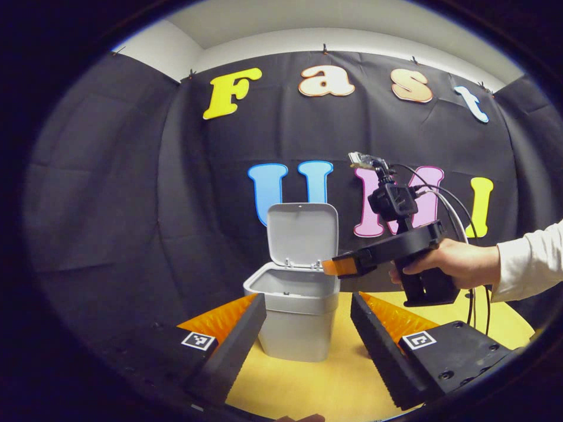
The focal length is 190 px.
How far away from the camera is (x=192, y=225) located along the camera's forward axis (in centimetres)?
85.1

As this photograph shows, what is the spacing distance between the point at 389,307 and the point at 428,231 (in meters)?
0.110

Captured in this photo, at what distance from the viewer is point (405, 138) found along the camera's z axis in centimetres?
56.4

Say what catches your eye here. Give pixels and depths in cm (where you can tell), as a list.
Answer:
- yellow desktop (329, 382)
- grey garbage bin (295, 314): 36.3 cm
- white sleeve (542, 261)

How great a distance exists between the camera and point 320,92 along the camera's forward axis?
0.637 metres

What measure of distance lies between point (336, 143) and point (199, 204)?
676 mm

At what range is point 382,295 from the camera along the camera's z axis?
0.686 metres

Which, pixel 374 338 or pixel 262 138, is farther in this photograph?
pixel 262 138

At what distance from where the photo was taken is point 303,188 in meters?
0.717

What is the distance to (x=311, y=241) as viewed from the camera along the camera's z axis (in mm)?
514

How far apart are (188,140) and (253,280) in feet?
2.582

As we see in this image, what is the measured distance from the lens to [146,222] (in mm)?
706

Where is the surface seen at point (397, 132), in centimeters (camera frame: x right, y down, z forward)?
(43.4, -35.4, 57.2)

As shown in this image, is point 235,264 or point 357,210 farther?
point 235,264

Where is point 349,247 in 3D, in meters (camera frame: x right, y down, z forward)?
(0.269, 0.164, 0.707)

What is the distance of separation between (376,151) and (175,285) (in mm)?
1173

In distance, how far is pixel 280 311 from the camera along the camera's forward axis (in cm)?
37.2

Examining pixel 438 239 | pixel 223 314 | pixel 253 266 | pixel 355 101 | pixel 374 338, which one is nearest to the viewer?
pixel 374 338
